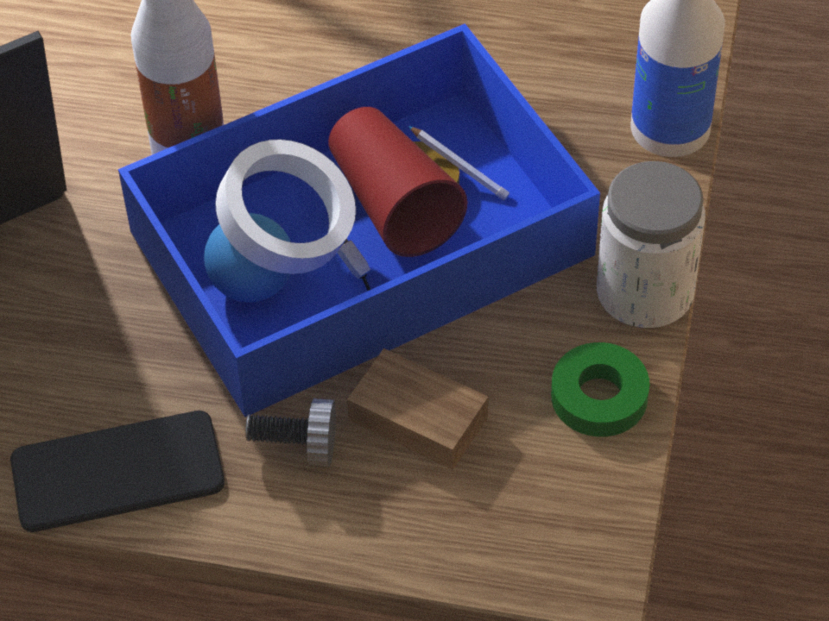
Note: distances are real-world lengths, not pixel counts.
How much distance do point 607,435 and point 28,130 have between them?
18.98 inches

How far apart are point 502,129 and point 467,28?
8.4cm

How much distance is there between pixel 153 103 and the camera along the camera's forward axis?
1642 mm

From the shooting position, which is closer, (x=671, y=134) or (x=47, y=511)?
(x=47, y=511)

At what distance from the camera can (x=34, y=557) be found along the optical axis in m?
2.374

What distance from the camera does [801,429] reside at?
2454 millimetres

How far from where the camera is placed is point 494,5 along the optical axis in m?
1.818

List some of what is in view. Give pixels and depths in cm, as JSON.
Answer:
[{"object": "bolt", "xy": [300, 430], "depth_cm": 153.1}]

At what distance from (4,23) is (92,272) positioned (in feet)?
0.929

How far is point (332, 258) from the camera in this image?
1657mm

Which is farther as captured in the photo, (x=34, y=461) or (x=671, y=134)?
(x=671, y=134)

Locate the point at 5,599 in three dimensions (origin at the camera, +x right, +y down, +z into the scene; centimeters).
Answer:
(-44.3, 31.4, 234.3)

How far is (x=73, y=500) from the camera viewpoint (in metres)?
1.526

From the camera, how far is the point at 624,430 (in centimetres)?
156.0

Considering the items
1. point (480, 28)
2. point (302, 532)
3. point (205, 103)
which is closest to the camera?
point (302, 532)

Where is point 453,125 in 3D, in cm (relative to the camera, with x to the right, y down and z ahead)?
(3.2, -14.9, 173.5)

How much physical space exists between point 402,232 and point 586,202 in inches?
5.65

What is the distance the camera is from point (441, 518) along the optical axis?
4.989 feet
